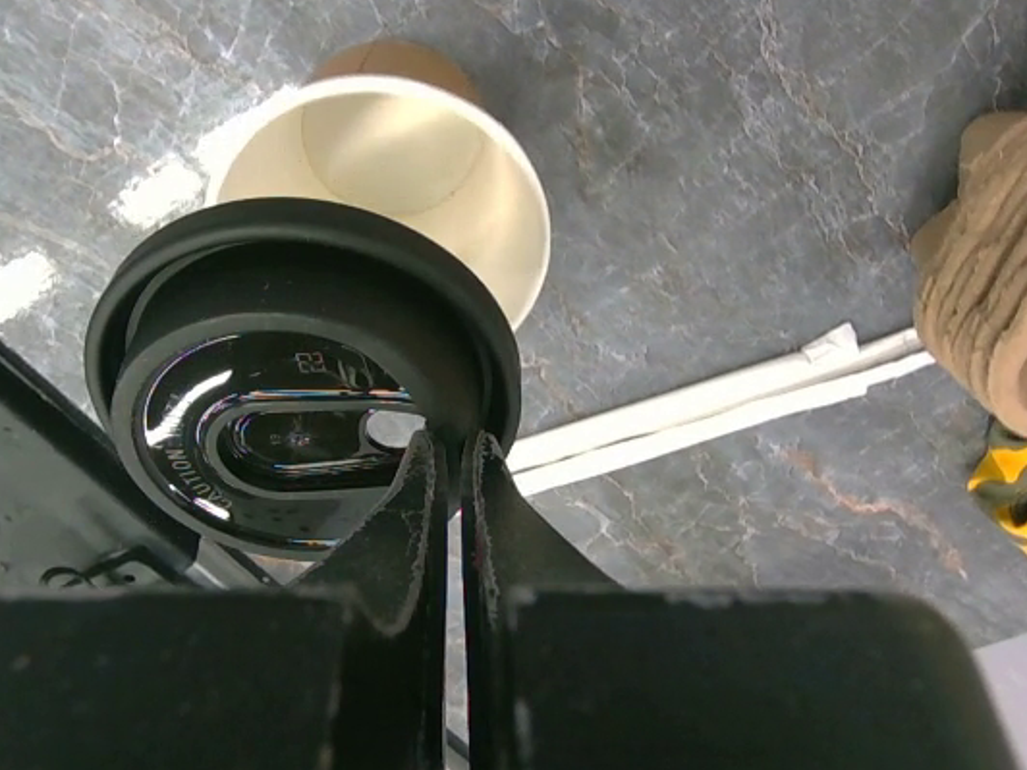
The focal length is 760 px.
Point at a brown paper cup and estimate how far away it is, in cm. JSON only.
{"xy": [404, 193], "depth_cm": 28.4}
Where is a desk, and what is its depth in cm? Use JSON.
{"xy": [722, 107], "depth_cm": 27.1}
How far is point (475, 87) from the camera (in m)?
0.262
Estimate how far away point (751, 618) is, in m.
0.033
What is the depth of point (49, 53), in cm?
24.8
